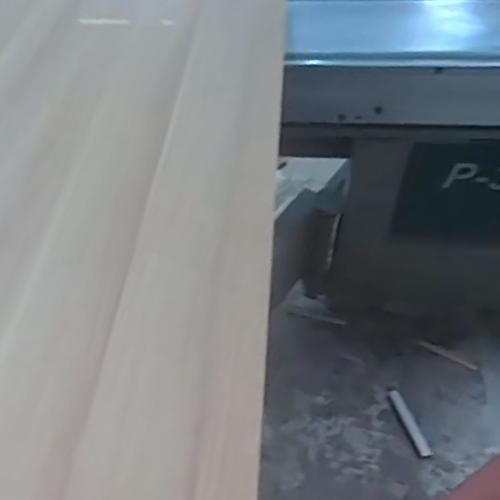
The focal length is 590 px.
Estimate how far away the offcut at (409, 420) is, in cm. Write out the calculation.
Endpoints: (391, 389), (427, 459)
True span: about 21.1 cm
Span in the image = sqrt((427 - 391)^2 + (459 - 389)^2) = 79 px
Distance = focal length * true span / span in the image = 590 * 21.1 / 79 = 157.6 cm
